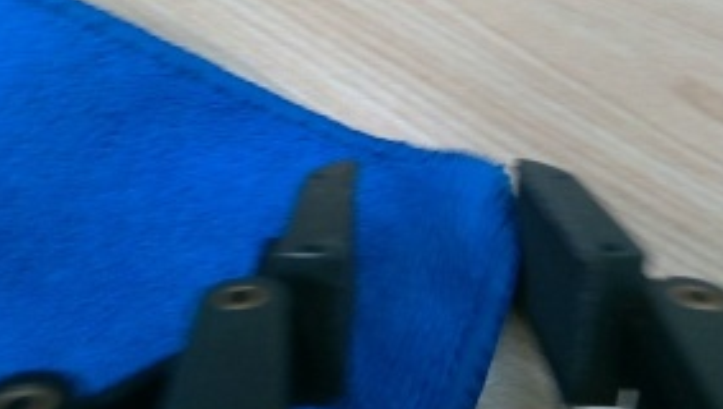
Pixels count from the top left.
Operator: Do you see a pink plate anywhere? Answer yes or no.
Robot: no
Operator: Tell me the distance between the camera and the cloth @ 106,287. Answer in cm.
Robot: 9.5
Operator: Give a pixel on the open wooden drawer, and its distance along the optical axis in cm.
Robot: not in frame
